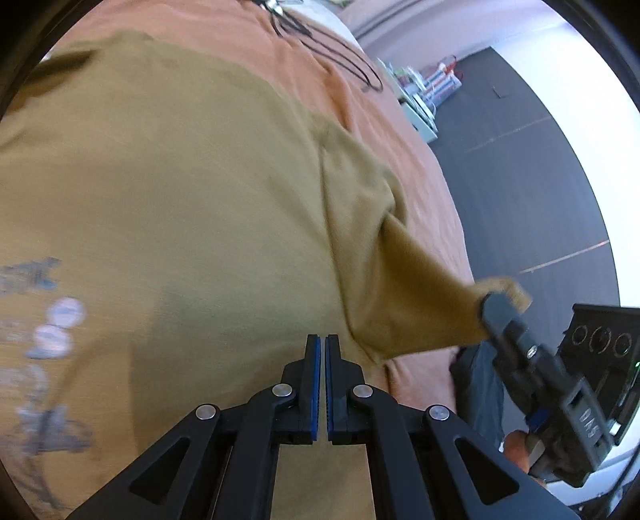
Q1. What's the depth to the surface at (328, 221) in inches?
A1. Approx. 6.8 inches.

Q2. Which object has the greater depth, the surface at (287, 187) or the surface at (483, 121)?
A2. The surface at (483, 121).

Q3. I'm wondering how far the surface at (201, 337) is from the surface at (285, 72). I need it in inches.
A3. Approx. 9.3 inches.

